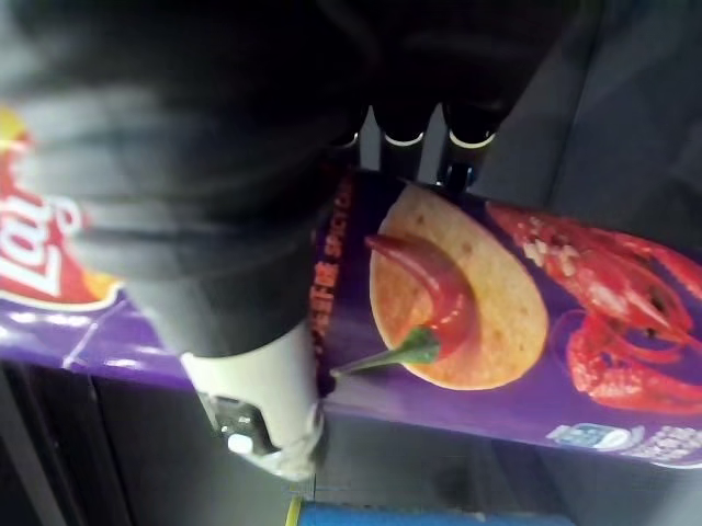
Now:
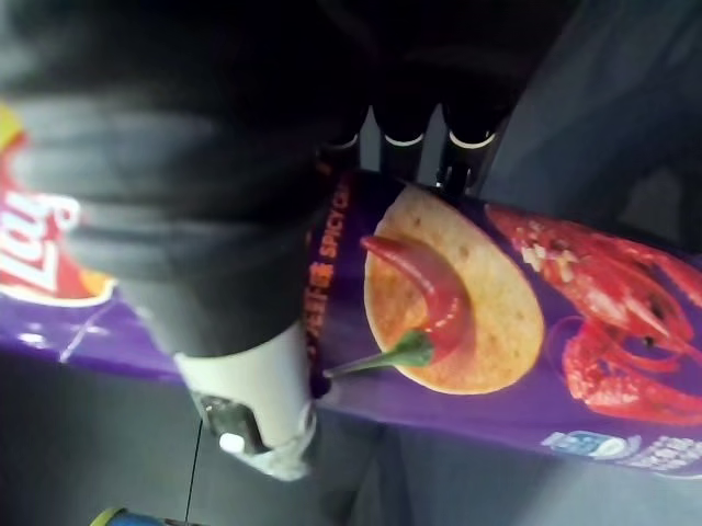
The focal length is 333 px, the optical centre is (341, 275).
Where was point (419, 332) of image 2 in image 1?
moved
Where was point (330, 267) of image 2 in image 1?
moved
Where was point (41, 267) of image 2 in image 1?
moved
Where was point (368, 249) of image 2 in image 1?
moved
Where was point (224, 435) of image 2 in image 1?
on the gripper
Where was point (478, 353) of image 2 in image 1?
moved
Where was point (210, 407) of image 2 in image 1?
on the gripper
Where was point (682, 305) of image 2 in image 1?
moved
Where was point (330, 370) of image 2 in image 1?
moved
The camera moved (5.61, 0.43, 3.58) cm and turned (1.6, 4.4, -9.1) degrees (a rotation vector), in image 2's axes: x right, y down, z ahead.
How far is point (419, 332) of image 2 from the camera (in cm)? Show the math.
In image 1: it moved, so can't triangulate
Estimated depth: about 8.7 cm
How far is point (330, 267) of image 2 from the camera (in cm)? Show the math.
In image 1: it moved, so can't triangulate
Estimated depth: about 8.5 cm
